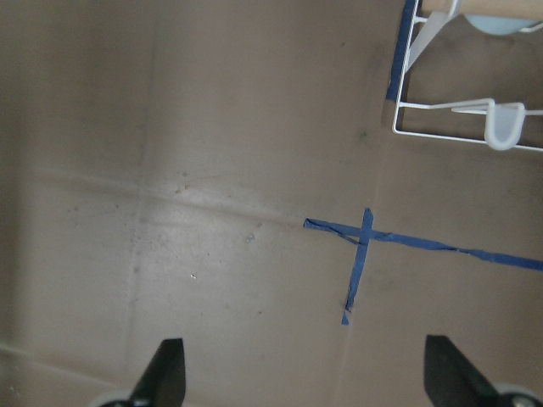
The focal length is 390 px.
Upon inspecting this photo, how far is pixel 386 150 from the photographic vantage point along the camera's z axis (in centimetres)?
39.3

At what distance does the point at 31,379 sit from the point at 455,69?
61.3 centimetres

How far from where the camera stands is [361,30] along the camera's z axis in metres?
0.384

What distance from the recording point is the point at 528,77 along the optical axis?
0.363 metres

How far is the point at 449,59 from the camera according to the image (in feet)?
1.224

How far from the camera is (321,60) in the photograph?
0.394 metres

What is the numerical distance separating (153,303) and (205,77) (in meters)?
0.263

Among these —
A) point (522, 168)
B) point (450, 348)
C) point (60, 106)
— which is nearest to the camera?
point (450, 348)

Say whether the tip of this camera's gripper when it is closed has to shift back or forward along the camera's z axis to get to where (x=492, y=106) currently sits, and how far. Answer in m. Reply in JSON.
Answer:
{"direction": "forward", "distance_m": 0.069}

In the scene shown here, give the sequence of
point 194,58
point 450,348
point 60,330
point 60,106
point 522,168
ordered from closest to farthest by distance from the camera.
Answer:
point 450,348, point 522,168, point 194,58, point 60,106, point 60,330

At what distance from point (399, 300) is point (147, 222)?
28.8 cm

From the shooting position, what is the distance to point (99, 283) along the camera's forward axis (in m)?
0.469

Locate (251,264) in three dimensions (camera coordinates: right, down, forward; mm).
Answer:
(-24, 67, 433)

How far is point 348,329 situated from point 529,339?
0.584 ft

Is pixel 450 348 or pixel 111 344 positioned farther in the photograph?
pixel 111 344

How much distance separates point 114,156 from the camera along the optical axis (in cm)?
44.5

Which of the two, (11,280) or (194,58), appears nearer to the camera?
(194,58)

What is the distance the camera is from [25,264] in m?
0.484

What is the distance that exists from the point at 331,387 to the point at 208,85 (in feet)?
1.160

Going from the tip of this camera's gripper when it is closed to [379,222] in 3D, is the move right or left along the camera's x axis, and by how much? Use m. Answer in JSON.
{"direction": "right", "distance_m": 0.097}

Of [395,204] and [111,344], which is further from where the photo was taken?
[111,344]

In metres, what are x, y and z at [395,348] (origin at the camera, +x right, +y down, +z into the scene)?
(0.129, 0.153, 0.416)

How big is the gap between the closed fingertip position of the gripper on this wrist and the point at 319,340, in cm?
28.8

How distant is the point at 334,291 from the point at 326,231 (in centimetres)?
6.5

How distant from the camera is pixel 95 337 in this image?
18.87 inches

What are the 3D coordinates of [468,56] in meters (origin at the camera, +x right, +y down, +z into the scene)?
(0.184, -0.138, 0.370)

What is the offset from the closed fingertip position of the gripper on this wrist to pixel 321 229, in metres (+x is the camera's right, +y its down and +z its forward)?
(0.039, -0.031, 0.253)
